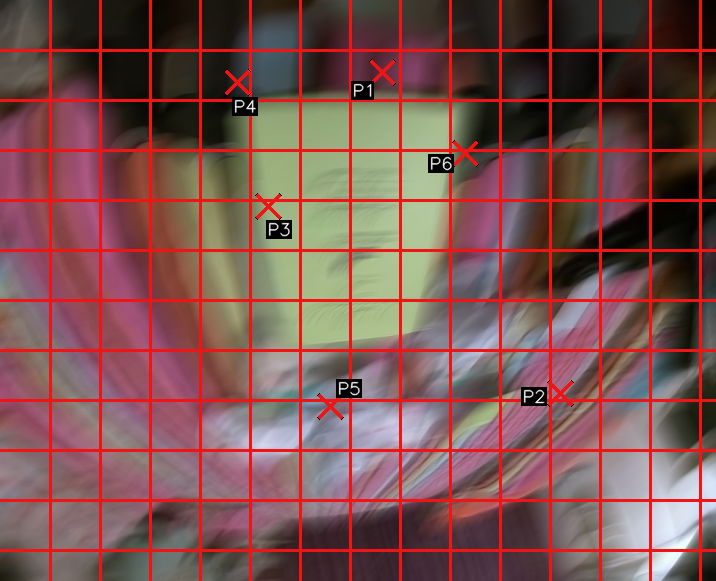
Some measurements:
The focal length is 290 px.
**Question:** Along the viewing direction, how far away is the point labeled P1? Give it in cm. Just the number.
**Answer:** 11.4

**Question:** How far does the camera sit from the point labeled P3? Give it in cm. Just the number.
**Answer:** 7.6

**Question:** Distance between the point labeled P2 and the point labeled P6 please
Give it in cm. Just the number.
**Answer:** 63.5

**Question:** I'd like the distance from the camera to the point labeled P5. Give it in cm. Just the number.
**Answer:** 27.3

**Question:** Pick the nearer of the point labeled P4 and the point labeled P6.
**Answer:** point labeled P6

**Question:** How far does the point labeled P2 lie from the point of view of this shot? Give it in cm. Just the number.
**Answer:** 48.4

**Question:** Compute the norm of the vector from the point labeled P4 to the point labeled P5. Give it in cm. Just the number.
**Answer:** 27.6

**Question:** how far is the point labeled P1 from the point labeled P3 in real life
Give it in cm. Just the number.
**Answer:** 10.1

